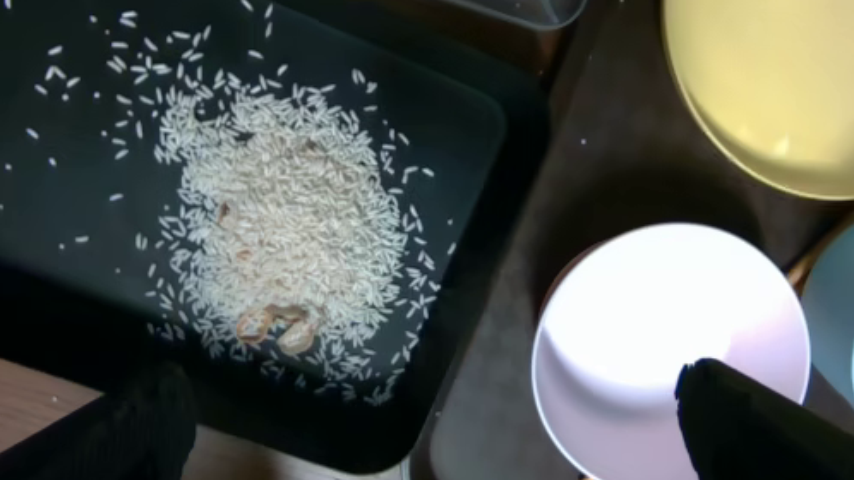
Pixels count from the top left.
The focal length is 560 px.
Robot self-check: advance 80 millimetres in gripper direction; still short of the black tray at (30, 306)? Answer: Yes.
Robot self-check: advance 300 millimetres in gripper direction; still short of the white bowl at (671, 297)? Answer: No.
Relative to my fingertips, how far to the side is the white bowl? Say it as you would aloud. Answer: Right: one hundred twenty millimetres.
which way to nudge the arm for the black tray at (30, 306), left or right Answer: Left.
